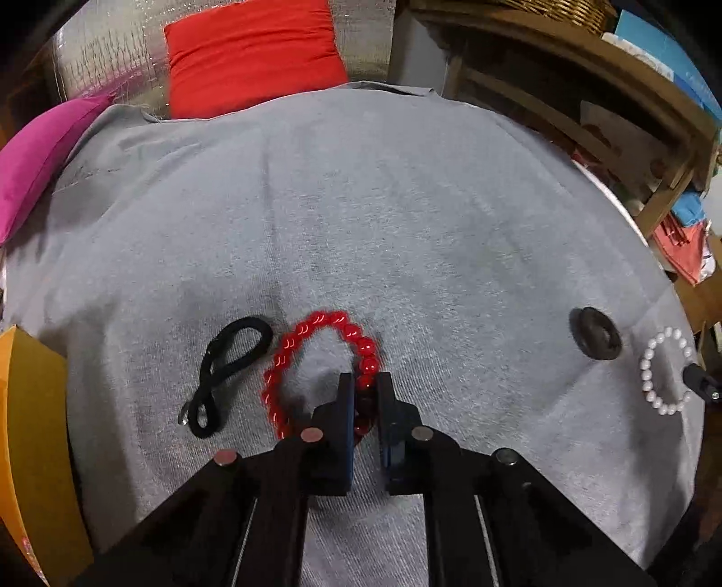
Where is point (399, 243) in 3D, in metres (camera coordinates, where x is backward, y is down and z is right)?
(-0.173, -0.043, 0.025)

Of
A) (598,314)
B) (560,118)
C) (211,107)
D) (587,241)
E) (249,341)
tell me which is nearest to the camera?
(249,341)

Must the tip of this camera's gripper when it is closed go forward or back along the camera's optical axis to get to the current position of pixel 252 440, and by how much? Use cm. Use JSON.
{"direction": "back", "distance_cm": 1.8}

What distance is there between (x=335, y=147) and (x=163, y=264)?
0.623 feet

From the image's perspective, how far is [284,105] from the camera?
1.081 feet

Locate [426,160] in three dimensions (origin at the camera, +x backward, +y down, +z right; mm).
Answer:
(-232, -143, 63)

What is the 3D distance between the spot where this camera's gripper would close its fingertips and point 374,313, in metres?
0.038

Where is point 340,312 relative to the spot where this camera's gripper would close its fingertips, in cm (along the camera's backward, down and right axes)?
(-1.0, -3.4, -1.0)

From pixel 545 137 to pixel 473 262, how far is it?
431 millimetres

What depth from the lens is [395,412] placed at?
9.2 cm

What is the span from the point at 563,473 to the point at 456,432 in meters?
0.076

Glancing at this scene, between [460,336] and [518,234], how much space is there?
0.113m

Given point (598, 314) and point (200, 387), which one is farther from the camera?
point (598, 314)

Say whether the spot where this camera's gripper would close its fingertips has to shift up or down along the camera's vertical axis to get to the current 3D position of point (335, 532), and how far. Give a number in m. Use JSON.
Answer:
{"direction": "down", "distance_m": 0.062}

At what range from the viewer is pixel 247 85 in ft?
1.244

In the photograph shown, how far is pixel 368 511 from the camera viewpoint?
3.85 inches

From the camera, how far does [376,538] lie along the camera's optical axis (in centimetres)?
9.1

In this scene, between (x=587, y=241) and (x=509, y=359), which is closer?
(x=509, y=359)

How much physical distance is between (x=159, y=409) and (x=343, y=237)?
0.153m

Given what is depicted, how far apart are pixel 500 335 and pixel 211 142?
366 millimetres

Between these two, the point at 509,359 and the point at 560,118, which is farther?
the point at 560,118

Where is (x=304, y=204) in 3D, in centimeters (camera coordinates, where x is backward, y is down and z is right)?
(-19.0, -7.8, -4.1)

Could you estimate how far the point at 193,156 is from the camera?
0.247 meters

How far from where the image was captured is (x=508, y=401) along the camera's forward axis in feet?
0.406

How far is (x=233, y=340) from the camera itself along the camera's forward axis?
135 mm

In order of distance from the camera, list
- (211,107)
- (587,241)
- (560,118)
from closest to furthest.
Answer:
(587,241), (211,107), (560,118)

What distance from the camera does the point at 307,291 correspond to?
0.498ft
